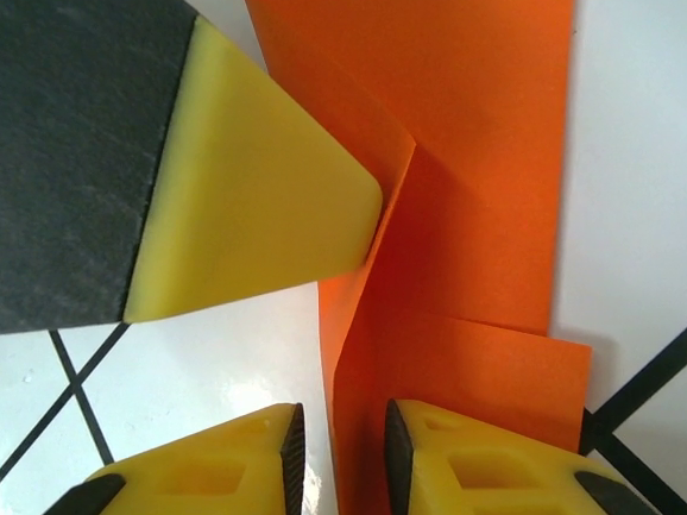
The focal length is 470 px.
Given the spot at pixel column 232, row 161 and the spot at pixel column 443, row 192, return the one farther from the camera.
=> spot at pixel column 443, row 192
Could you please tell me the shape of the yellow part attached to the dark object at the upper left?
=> A tapered wedge with rounded corners
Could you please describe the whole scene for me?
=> Flat orange pieces that look like paper or card lie on a glossy white surface marked with black lines, with one part raised along an edge. A dark object with a yellow tapered end touches the orange material from the left. Two yellow gripper fingers with dark pads reach in from the bottom of the view.
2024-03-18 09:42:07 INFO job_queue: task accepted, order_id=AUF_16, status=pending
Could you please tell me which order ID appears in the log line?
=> The order ID in the log line is AUF_16.
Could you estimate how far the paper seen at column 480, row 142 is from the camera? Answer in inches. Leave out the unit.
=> 3.9
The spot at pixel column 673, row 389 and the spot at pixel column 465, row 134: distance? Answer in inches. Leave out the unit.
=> 2.4
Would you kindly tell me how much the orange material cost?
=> I can't tell its price from the photo.
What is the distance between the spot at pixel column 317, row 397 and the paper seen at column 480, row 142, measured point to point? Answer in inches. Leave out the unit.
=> 2.6
